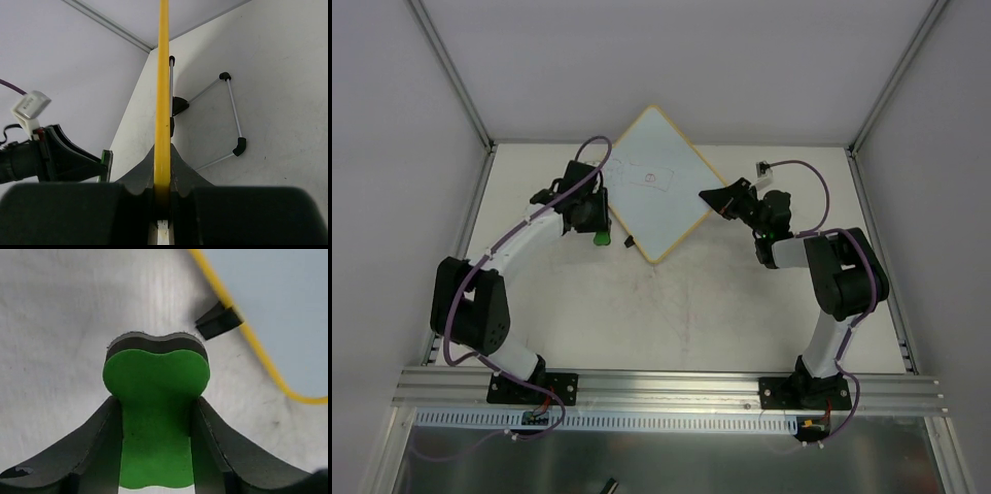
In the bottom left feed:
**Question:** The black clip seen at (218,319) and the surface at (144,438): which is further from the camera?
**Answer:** the black clip seen at (218,319)

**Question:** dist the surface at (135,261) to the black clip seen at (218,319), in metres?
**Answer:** 0.068 m

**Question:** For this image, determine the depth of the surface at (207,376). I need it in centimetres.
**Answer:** 13.8 cm

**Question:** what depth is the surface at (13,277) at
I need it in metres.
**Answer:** 0.226 m

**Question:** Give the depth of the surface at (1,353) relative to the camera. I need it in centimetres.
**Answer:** 24.0 cm

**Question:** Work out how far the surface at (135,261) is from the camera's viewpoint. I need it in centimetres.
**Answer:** 23.7 cm

